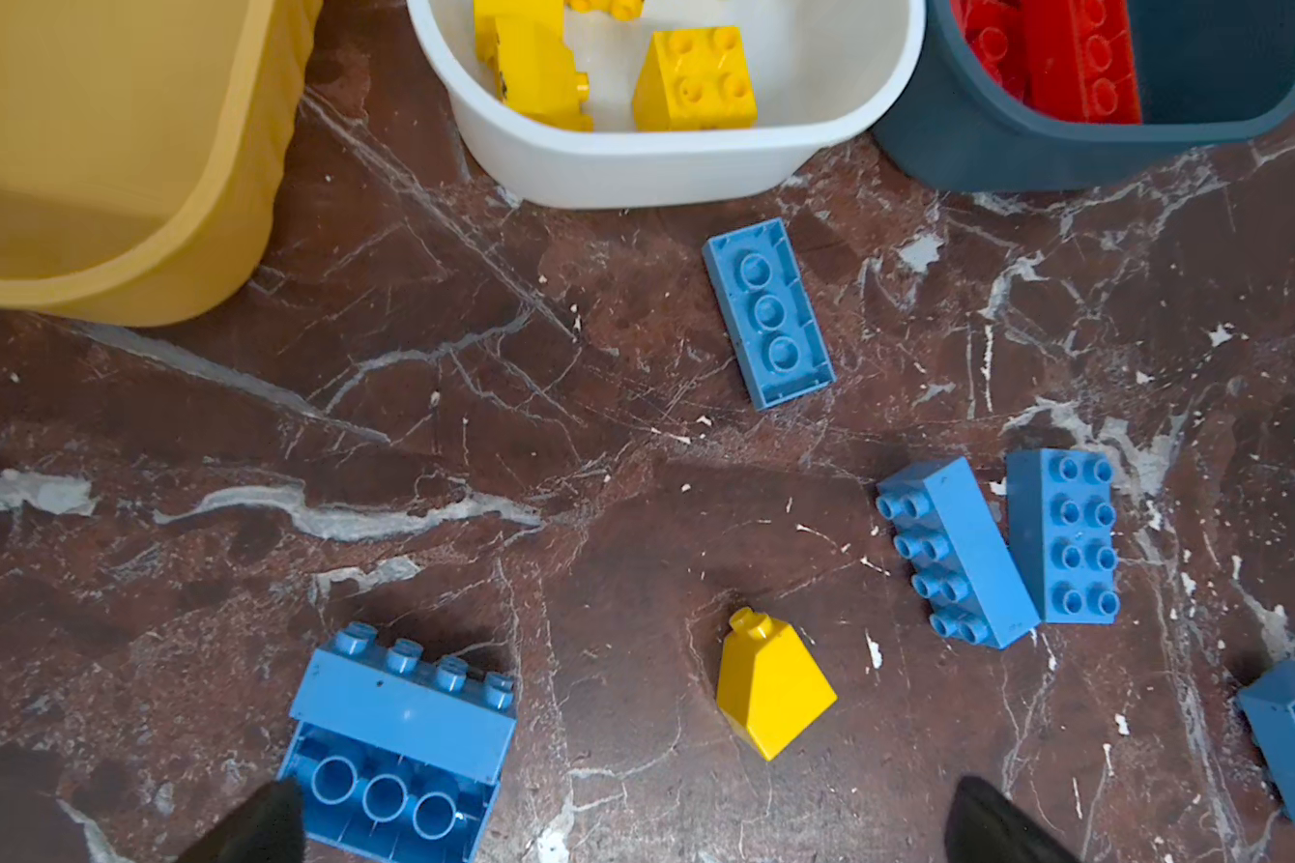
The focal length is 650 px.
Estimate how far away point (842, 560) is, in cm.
25.9
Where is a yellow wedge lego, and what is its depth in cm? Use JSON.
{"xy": [771, 683], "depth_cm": 21.6}
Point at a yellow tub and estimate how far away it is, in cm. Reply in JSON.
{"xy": [4, 63], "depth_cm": 21.6}
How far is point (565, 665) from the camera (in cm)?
23.5
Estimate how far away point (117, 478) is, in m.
0.214
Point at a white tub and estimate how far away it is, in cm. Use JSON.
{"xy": [822, 7], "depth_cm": 25.1}
